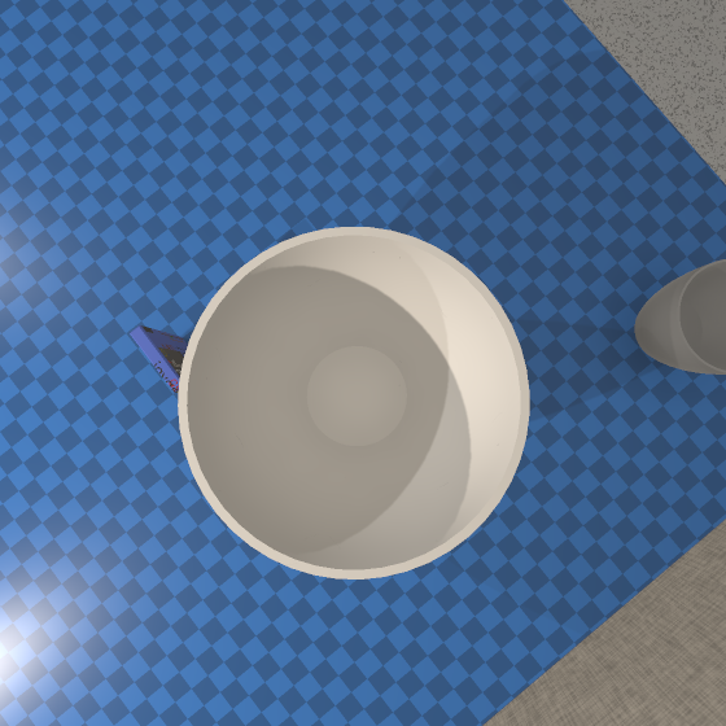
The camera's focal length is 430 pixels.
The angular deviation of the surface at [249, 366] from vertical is 30°.
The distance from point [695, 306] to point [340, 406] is 0.26 m.
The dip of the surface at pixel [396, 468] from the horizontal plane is 50°.
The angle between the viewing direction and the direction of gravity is 3°.
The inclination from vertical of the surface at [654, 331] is 8°.
